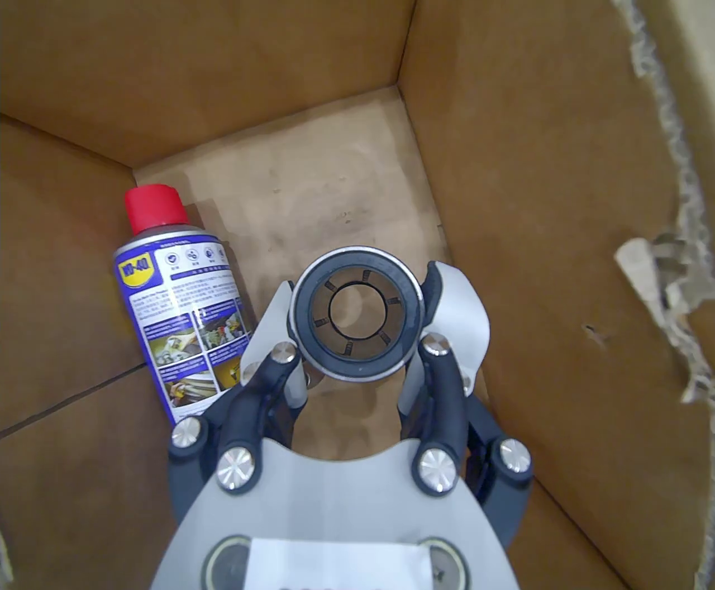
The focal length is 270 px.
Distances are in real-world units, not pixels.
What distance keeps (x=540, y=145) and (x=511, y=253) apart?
50 mm

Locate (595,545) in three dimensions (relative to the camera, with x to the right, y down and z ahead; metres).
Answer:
(0.116, 0.121, 0.107)

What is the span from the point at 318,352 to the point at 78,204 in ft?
0.568

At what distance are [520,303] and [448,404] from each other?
0.083 metres

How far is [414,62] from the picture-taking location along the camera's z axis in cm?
15.8

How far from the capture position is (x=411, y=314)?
0.102m

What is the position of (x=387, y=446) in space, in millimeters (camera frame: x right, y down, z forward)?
(30, 130, 213)

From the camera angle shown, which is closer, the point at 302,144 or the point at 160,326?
the point at 160,326

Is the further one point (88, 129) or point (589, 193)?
point (88, 129)

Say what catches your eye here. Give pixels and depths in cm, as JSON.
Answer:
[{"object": "red cap", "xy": [156, 208], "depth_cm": 15.8}]

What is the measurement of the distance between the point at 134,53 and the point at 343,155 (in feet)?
0.420

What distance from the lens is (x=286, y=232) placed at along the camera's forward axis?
0.661 feet

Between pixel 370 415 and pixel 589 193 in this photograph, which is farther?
pixel 370 415

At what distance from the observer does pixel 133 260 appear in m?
0.140

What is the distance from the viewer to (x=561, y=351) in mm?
106

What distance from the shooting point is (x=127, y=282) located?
5.61 inches

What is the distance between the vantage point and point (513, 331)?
140 millimetres

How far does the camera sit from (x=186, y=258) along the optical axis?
0.147 m
